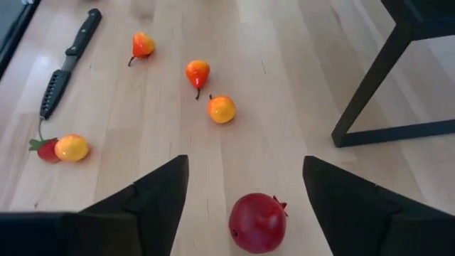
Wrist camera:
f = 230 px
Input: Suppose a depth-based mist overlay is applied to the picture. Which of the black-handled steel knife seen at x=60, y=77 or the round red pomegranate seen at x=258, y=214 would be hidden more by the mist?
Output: The black-handled steel knife.
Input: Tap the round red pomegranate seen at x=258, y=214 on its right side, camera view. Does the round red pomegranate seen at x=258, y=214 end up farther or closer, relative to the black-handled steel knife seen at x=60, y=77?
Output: Closer.
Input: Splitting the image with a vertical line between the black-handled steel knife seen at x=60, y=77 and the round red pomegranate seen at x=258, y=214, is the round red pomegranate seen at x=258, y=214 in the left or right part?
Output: Right.
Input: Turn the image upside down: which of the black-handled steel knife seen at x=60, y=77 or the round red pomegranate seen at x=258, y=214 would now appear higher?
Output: The round red pomegranate.
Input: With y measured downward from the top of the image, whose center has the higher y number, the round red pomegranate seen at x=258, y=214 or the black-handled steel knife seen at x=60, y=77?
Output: The round red pomegranate.
